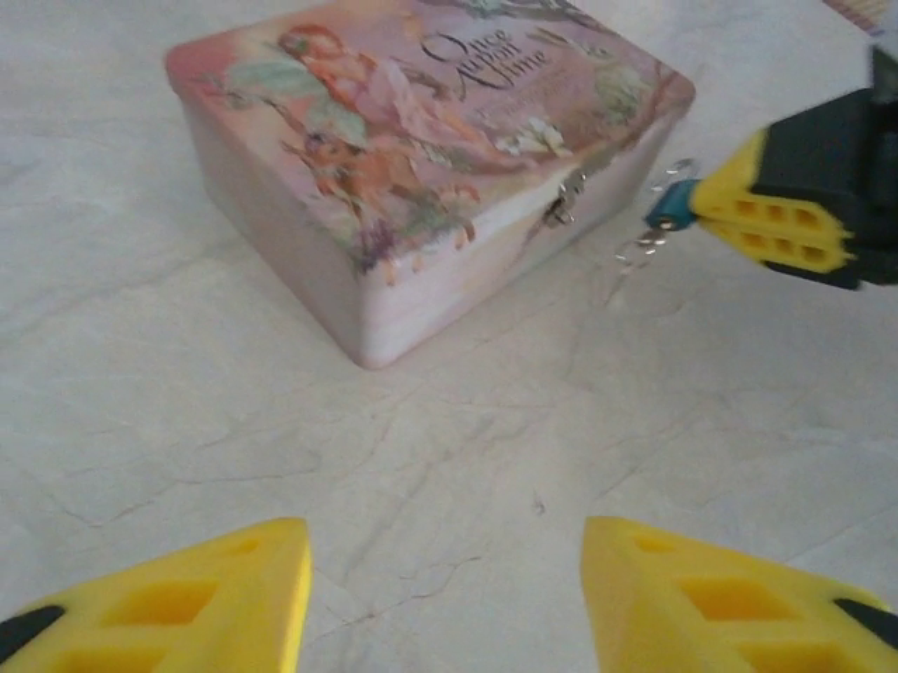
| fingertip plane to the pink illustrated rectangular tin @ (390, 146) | 7.8 inches |
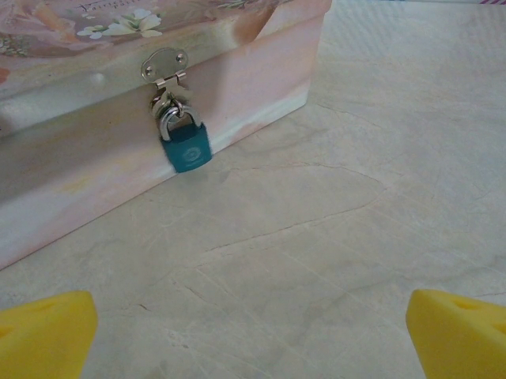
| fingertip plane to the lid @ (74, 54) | 2.6 inches |
